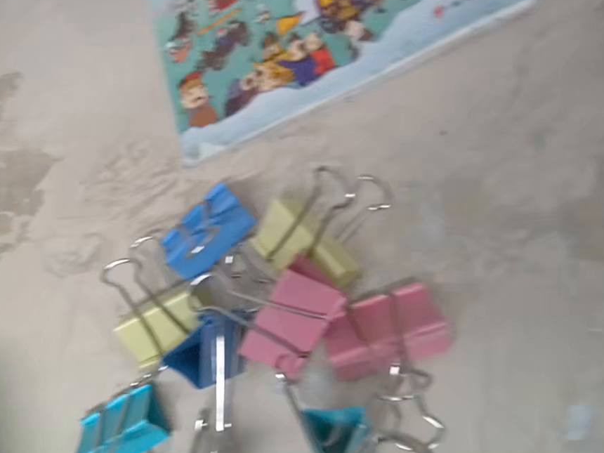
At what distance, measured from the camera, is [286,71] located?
0.300 meters

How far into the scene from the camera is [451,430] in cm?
23.6

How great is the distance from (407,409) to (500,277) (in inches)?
2.81

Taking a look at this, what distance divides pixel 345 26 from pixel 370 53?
23mm

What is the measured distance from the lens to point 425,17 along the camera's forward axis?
0.949 feet

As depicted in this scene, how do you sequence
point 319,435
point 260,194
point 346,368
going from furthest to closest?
1. point 260,194
2. point 346,368
3. point 319,435

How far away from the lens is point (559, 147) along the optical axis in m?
0.268

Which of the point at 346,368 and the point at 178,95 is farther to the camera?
the point at 178,95

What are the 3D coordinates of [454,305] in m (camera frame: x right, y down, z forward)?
(0.069, 0.036, 0.253)

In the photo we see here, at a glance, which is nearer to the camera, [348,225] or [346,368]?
[346,368]

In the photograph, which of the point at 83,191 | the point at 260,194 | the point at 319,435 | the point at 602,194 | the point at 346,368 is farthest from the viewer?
the point at 83,191

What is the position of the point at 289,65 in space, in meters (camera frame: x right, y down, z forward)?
(-0.010, -0.088, 0.302)

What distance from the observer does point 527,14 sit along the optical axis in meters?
0.290

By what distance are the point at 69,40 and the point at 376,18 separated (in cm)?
22.7

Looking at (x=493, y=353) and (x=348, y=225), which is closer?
(x=493, y=353)

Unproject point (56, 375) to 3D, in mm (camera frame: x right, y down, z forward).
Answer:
(-157, 89, 272)

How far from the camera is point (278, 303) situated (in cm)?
23.1

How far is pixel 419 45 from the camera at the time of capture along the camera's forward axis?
0.286 metres

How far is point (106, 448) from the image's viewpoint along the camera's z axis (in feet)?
0.765

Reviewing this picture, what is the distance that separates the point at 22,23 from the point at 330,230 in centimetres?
31.1

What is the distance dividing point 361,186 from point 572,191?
0.090 m

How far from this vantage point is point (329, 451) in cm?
19.9

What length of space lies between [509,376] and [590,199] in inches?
3.24
